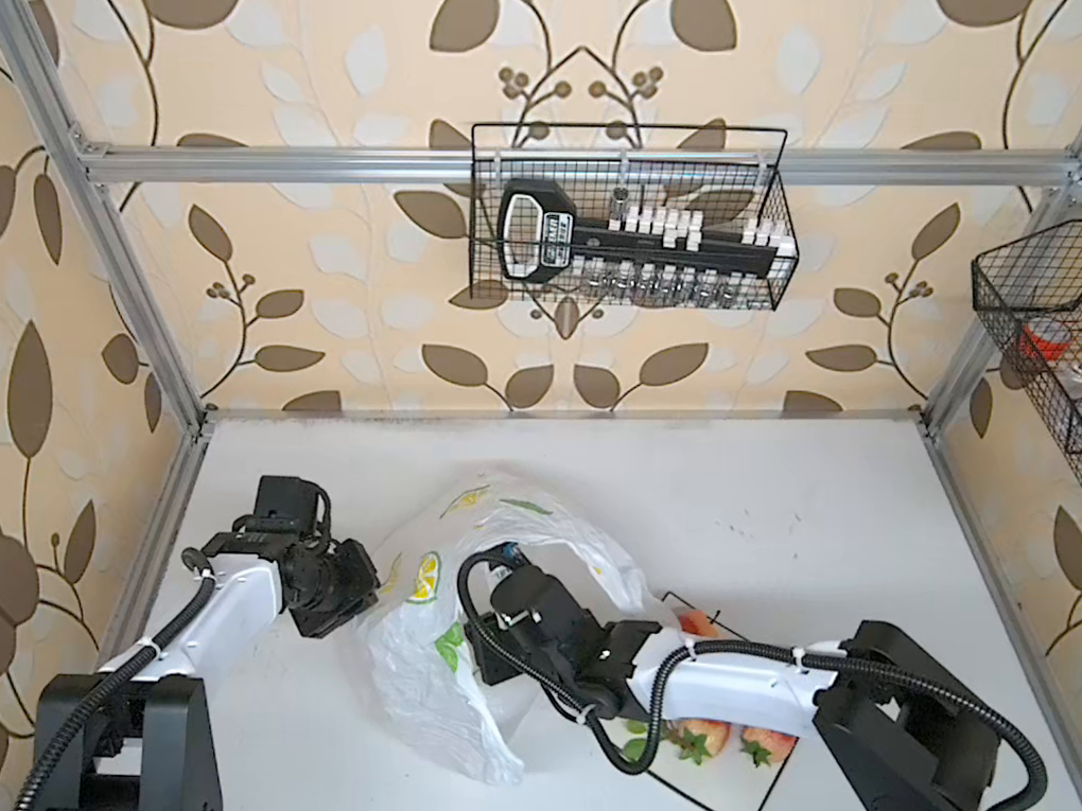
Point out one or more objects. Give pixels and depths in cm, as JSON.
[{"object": "black handled tool in basket", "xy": [541, 237], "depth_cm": 86.2}, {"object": "red item in right basket", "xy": [1046, 337], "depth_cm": 89.5}]
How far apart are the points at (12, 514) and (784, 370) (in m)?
1.047
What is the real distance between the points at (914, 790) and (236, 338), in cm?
103.6
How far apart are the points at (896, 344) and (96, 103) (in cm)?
110.8
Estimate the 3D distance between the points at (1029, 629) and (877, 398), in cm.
40.6
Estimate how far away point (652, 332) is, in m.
1.145
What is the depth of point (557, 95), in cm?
89.1
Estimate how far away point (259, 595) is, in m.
0.619
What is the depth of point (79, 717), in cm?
43.3
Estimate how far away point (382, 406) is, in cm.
125.6
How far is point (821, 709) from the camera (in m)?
0.497
